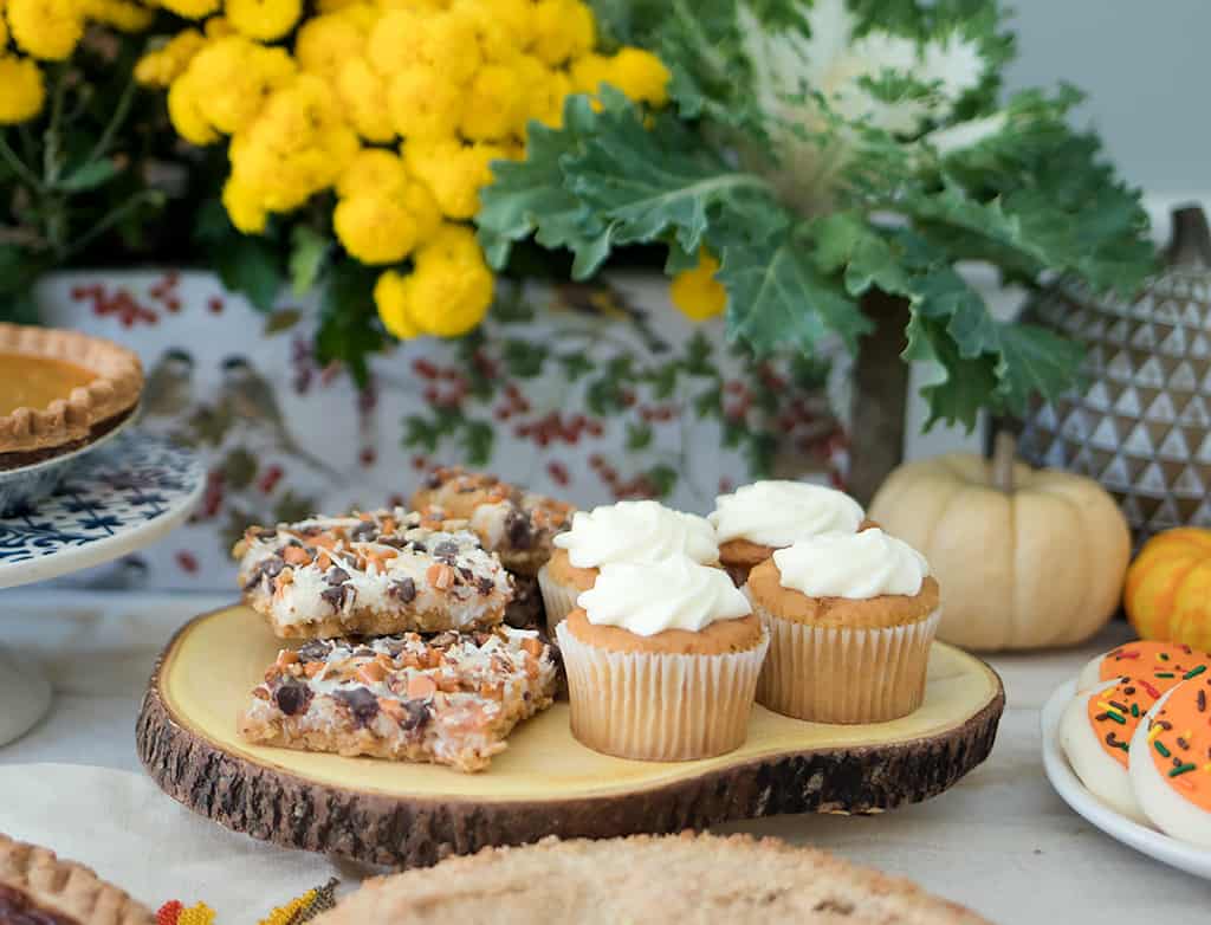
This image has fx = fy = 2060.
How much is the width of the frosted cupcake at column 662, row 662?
The physical width of the frosted cupcake at column 662, row 662 comes out to 6.7 cm.
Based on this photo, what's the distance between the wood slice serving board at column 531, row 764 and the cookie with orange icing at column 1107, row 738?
As the crow flies, the wood slice serving board at column 531, row 764 to the cookie with orange icing at column 1107, row 738 is 19.6 cm.
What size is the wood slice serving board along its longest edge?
Measured end to end, the wood slice serving board is approximately 27.2 cm.
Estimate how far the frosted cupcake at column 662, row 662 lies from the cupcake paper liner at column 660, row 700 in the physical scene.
Taking depth into account, the cupcake paper liner at column 660, row 700 and the frosted cupcake at column 662, row 662 are 1.2 cm apart.
